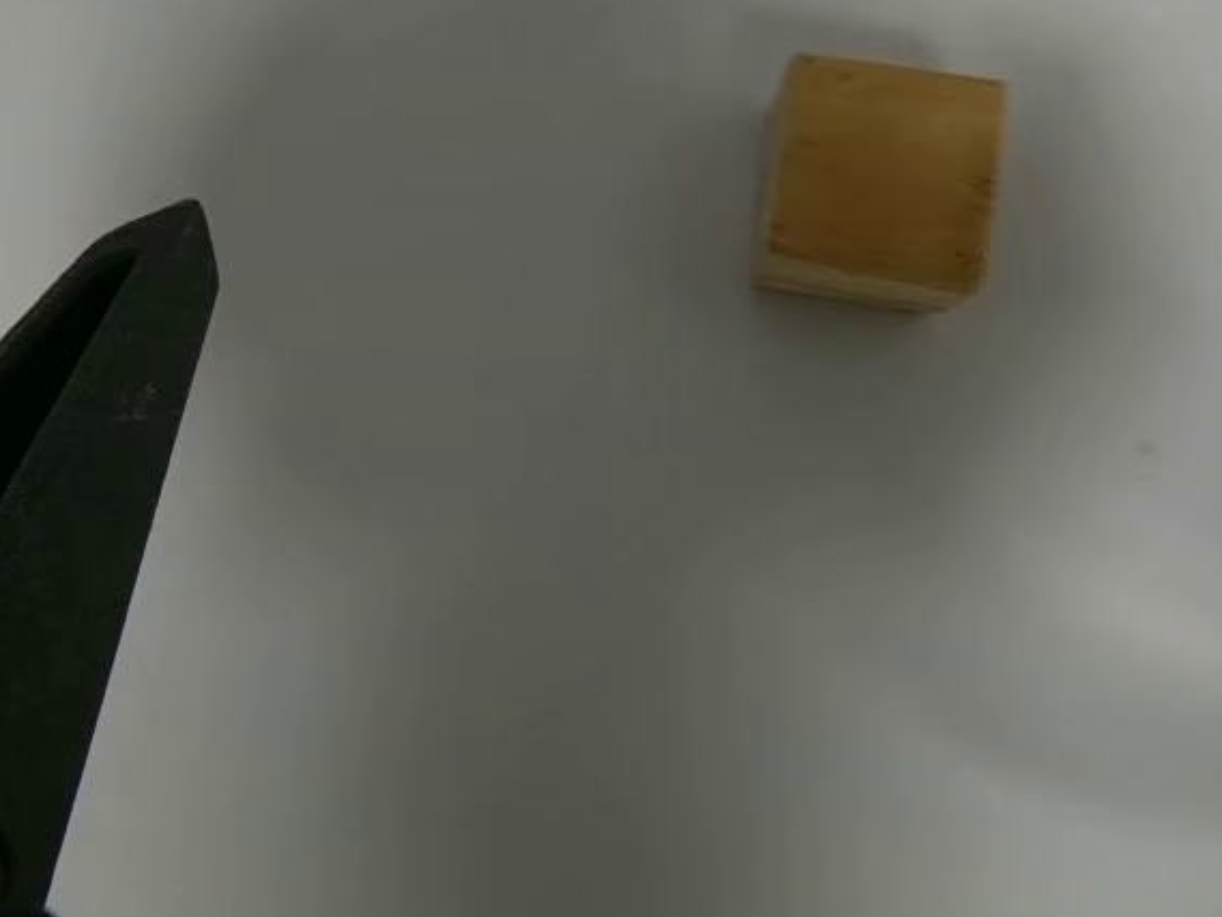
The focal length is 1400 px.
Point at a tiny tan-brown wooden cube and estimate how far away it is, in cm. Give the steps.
Position in the image: (879, 177)
Edge pixels: (764, 169), (994, 199)
Apparent size = sqrt((994 - 764)^2 + (199 - 169)^2) = 232 px
Physical size ≈ 2.9 cm
Distance from the camera = focal length * physical size / apparent size = 1400 * 2.9 / 232 = 17.5 cm
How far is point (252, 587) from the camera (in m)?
0.184
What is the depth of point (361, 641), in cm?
18.3
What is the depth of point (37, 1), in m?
0.199
